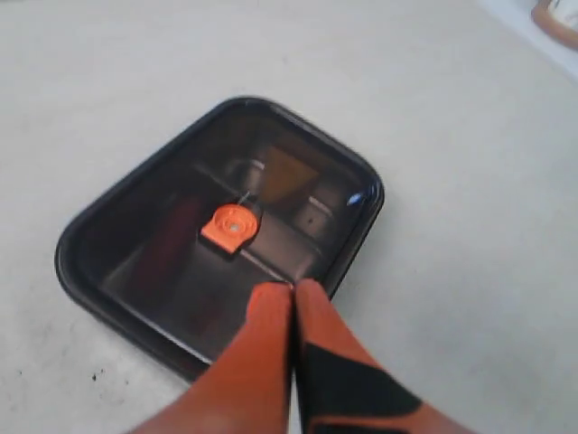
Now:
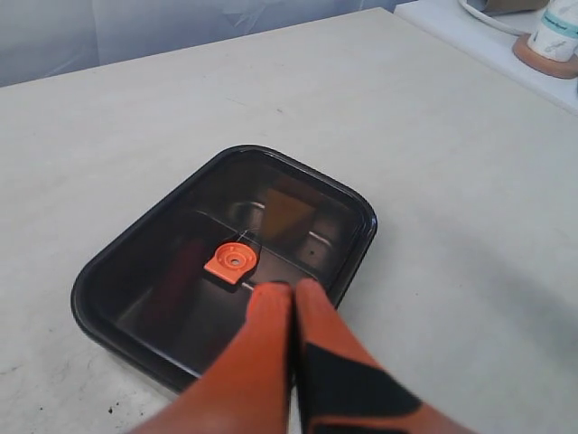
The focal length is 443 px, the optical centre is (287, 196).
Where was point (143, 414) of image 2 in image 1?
[128, 383]
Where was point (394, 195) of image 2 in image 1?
[400, 163]
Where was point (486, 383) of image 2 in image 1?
[482, 364]
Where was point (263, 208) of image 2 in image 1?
[262, 168]
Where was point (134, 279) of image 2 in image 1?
[123, 240]
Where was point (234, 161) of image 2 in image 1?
[235, 114]
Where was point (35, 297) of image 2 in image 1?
[14, 250]
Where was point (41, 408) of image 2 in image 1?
[20, 372]
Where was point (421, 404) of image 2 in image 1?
on the gripper
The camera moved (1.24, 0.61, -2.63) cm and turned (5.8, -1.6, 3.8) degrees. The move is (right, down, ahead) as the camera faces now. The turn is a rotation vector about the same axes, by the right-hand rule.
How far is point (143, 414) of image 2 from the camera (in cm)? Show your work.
Same point in image 1: (128, 383)
Lens distortion: small
Without the rotation = (128, 383) rotated by (-5.8, 1.6, -3.8) degrees = (149, 447)
Shift in y = 447 − 414 = 33 px
Pixels from centre = 447 − 196 = 251 px
Depth = (focal length × move down − pixels from centre × move ahead) ÷ shift = (443 × 0.61 − 251 × (-2.63)) ÷ 33 = (270.23 − (-660.13)) ÷ 33 = 930.36 ÷ 33 = 28.2 cm
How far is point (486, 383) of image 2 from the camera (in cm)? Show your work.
Same point in image 1: (482, 364)
Lens distortion: small
Without the rotation = (482, 364) rotated by (-5.8, 1.6, -3.8) degrees = (519, 405)
Shift in x = 519 − 486 = 33 px
Pixels from centre = 519 − 287 = 232 px
Depth = (focal length × move right − pixels from centre × move ahead) ÷ shift = (443 × 1.24 − 232 × (-2.63)) ÷ 33 = (549.32 − (-610.16)) ÷ 33 = 1159.48 ÷ 33 = 35.1 cm
